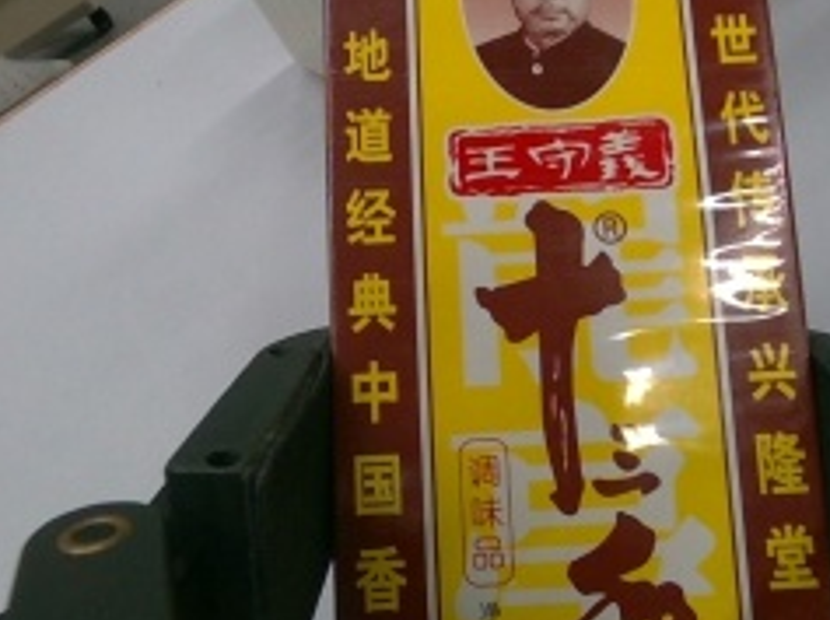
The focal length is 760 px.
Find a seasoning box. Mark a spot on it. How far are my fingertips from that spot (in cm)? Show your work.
Where the fingertips would meet: pixel (552, 390), depth ≈ 11.4 cm
Seasoning box: pixel (586, 597), depth ≈ 8.0 cm
Ahead = object depth - fingertip depth = 8.0 - 11.4 = -3.4 cm
Right of the fingertips ≈ 0.1 cm
Down from the fingertips ≈ 2.0 cm
Straight-line distance = √(ahead² + right² + down²) = √((-3.4)² + 0.1² + 2.0²) = 3.9 cm
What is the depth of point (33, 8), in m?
1.22
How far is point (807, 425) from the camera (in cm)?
8.2
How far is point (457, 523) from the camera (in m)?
0.08
